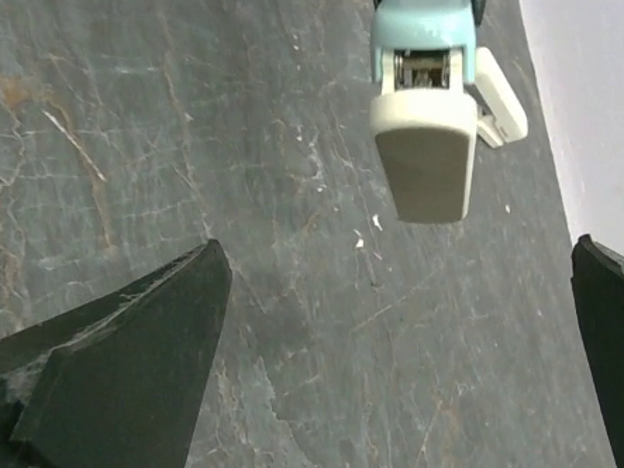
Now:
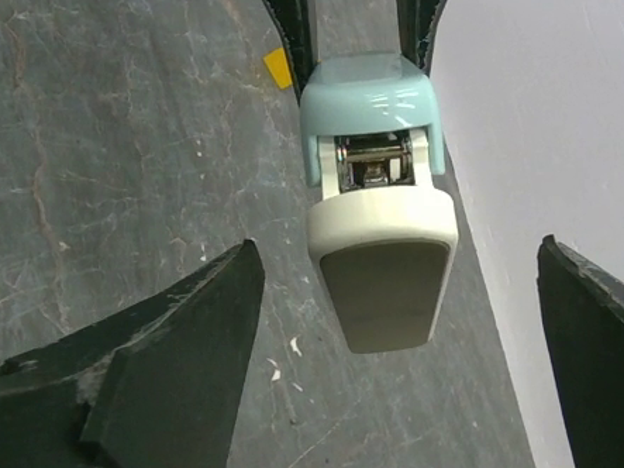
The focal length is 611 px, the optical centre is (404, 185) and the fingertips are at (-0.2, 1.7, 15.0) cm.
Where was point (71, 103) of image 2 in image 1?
out of view
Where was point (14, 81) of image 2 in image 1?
out of view
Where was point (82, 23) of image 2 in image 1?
out of view
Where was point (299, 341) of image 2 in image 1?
[380, 218]
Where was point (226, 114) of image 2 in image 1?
[319, 13]
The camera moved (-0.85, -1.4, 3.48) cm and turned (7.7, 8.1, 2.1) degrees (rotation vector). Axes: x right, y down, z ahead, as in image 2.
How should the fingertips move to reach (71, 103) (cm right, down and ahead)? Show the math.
Same point in image 1: out of view, so can't triangulate
Depth by eye ≈ 26.6 cm
Right of the camera = (x − centre x) × depth ÷ focal length = (71 − 404) × 26.6 ÷ 611 = -14.5 cm
Down from the camera = (y − centre y) × depth ÷ focal length = (103 − 185) × 26.6 ÷ 611 = -3.6 cm
Offset = (right, down, depth) − fingertips = (-14.5, -3.6, 26.6) − (-0.2, 1.7, 15.0) = (-14.3, -5.3, 11.6) cm
Between the fingers? no
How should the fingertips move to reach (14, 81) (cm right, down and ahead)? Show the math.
Same point in image 1: out of view, so can't triangulate
Depth by eye ≈ 24.6 cm
Right of the camera ≈ -15.9 cm
Down from the camera ≈ -4.2 cm
Offset = (right, down, depth) − fingertips = (-15.9, -4.2, 24.6) − (-0.2, 1.7, 15.0) = (-15.7, -5.9, 9.6) cm
Between the fingers? no
